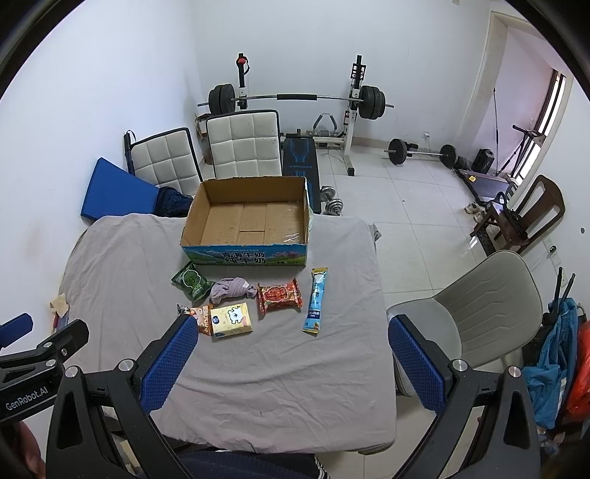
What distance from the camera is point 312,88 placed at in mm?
1812

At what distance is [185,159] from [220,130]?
0.249 meters

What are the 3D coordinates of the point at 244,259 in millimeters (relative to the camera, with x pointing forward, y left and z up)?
(597, 134, -52)

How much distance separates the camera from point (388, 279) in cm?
139.2

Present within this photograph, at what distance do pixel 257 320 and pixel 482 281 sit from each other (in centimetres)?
82.3

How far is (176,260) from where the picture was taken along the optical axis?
63.1cm

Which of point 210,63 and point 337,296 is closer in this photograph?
point 337,296

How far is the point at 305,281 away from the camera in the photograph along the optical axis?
1.989 feet

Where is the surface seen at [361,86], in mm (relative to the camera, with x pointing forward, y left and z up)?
(1642, -588, 1381)

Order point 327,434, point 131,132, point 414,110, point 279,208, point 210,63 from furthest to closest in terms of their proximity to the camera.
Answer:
1. point 414,110
2. point 210,63
3. point 131,132
4. point 279,208
5. point 327,434

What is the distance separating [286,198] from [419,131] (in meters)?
2.257

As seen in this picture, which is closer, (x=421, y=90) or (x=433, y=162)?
(x=421, y=90)

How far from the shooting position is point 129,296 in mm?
547

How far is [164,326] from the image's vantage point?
50.8 centimetres

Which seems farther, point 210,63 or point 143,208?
point 210,63

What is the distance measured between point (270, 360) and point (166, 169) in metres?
1.159

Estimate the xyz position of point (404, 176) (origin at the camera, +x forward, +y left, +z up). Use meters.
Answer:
(2.065, -1.104, 0.644)

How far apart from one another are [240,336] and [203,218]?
39.9 centimetres

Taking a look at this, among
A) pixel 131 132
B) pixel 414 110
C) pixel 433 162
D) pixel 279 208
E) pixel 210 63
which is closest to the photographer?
pixel 279 208

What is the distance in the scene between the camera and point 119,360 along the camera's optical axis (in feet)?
1.398

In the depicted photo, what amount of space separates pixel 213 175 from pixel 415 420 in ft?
8.049

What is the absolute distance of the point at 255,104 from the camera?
190.2 centimetres

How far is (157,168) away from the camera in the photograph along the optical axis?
109.1 centimetres
